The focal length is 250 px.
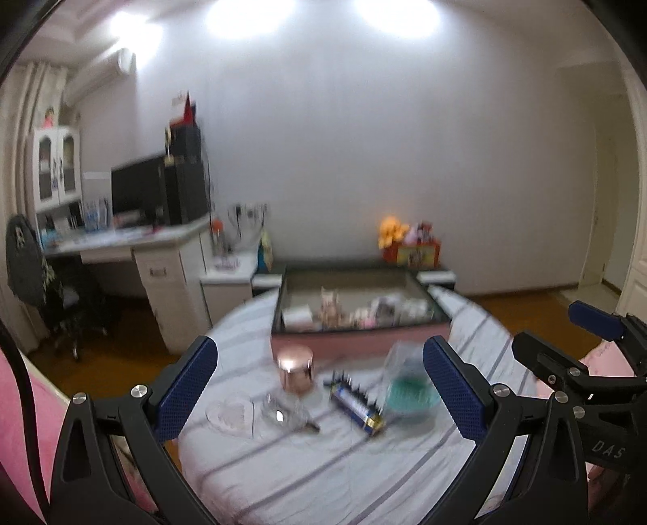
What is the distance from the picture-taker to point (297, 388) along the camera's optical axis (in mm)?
287

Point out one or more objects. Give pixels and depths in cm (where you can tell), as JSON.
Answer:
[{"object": "clear heart-shaped dish", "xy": [231, 416]}, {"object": "rose-gold cylindrical tin", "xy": [295, 370], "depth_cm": 27.5}, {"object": "teal dish", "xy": [409, 388], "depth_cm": 25.2}, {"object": "round table", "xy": [324, 477], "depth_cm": 17.8}, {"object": "pink box", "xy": [360, 307]}]

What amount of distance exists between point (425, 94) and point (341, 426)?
1.765 meters

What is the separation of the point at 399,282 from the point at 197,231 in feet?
3.647

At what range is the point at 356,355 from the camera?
0.351 m

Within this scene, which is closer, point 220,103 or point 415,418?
point 415,418

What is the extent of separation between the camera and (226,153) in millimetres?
1371

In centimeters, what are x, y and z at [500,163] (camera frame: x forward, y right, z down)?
(136.6, 135.3, -75.8)

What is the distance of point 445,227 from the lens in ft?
5.084

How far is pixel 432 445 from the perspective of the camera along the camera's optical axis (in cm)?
19.9

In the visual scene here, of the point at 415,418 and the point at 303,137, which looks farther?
the point at 303,137

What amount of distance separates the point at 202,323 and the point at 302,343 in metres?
1.133

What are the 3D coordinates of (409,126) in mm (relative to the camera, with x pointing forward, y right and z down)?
(1315, 572, -875)

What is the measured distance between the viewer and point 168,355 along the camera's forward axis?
4.091 ft

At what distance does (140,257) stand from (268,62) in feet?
4.508

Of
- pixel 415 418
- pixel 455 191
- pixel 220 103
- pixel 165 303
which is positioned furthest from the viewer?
pixel 455 191

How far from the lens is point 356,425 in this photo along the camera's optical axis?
0.240 metres

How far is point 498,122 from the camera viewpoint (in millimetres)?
1252
